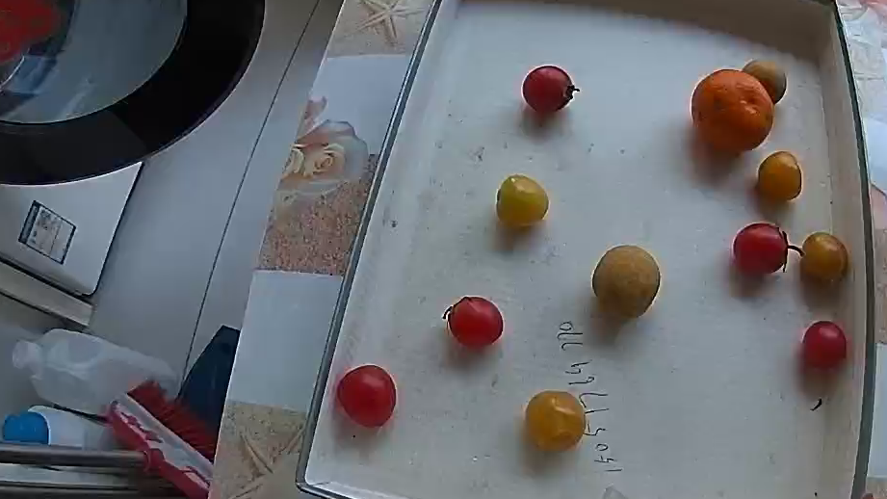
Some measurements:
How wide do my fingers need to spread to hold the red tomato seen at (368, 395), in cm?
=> Around 2.4 cm.
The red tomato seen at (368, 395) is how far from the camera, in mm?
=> Around 227 mm.
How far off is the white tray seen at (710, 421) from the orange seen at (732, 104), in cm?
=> Around 13.6 cm.
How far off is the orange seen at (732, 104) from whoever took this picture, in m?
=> Around 0.227 m.
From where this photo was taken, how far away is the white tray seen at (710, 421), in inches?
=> Around 9.0 in.
